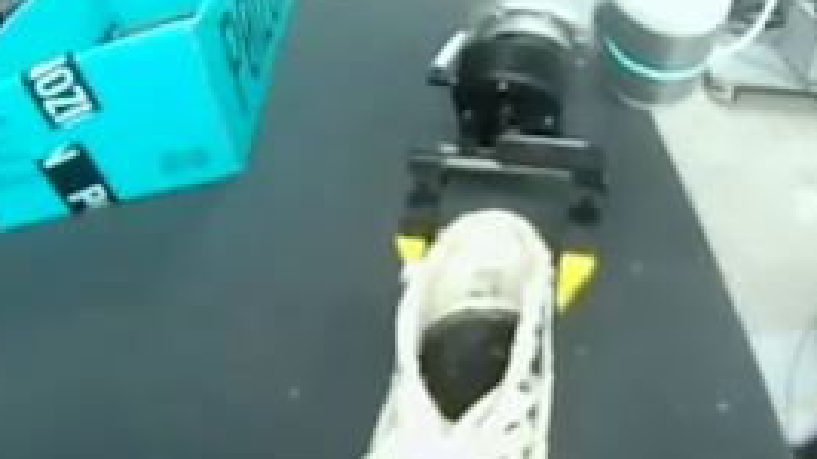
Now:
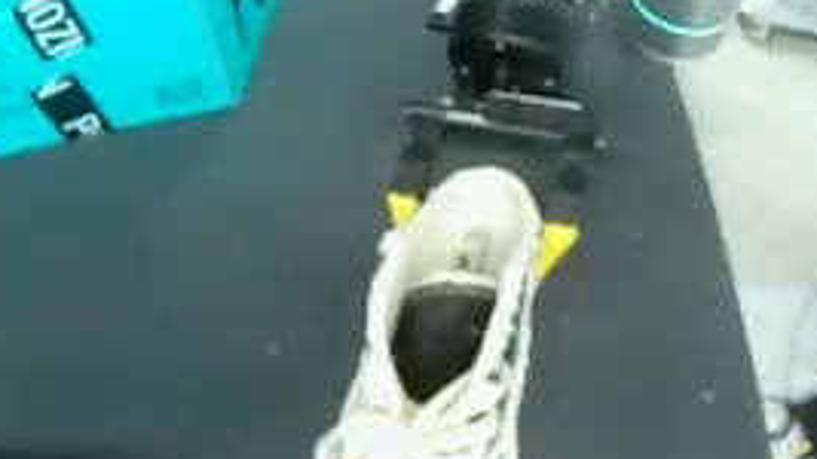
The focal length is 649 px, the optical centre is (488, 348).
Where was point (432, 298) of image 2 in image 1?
[455, 326]
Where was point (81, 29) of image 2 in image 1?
[88, 95]
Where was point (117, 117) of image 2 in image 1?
[123, 188]
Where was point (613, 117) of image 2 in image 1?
[611, 158]
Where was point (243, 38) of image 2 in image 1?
[243, 107]
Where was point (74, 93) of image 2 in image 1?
[81, 162]
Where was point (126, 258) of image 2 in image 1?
[140, 318]
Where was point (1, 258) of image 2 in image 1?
[11, 323]
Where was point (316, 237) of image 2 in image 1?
[330, 289]
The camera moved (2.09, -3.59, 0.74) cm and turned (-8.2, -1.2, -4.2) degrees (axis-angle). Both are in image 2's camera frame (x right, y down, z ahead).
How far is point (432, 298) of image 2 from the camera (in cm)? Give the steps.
Same point in image 1: (455, 326)
Lens distortion: small
Without the rotation = (455, 326) rotated by (8.2, 1.2, 4.2) degrees = (473, 230)
Parallax in y = 230 - 298 = -68 px
Pixels from centre = 230 - 348 = -118 px
Depth = (focal length × move down - pixels from centre × move ahead) / parallax = (649 × (-3.59) - (-118) × 0.74) / (-68) = (-2329.91 - (-87.32)) / (-68) = -2242.59 / (-68) = 33.0 cm
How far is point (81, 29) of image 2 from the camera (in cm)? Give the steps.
Same point in image 1: (88, 95)
Lens distortion: too large to triangulate
Depth by eye ≈ 38.0 cm
